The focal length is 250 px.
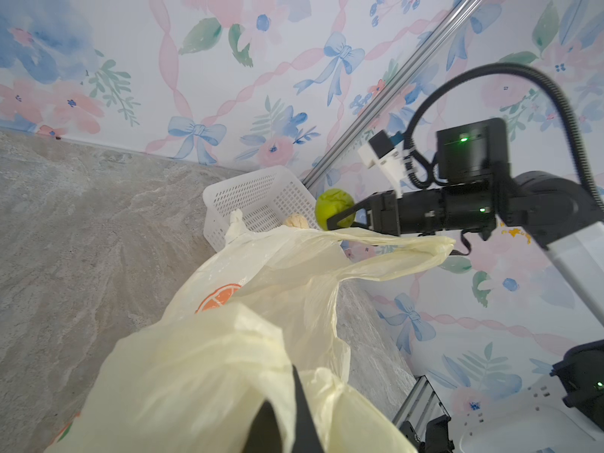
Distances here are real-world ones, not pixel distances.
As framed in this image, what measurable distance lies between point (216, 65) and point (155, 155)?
0.778 ft

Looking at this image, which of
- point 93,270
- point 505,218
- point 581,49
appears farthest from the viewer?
point 581,49

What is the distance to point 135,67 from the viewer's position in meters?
0.44

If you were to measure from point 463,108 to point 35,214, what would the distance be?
955mm

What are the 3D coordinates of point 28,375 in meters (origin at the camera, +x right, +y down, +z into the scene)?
(-0.304, 0.155, 0.254)

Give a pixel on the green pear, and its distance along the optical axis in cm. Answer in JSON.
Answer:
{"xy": [332, 204], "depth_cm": 39.7}

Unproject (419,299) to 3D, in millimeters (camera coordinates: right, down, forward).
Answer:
(352, 208, 794)

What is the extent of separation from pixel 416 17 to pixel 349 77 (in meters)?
0.20

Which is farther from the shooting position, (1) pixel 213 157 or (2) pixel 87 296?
(1) pixel 213 157

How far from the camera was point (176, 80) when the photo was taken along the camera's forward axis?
1.622 ft

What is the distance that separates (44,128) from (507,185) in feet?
2.36

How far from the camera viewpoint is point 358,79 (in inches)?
29.52

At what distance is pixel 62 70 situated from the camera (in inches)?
15.08

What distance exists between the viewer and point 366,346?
68.2 centimetres

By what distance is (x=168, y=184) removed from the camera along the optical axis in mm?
539

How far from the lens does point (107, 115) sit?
467 mm

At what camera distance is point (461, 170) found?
1.065 feet

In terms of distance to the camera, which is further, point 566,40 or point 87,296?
point 566,40
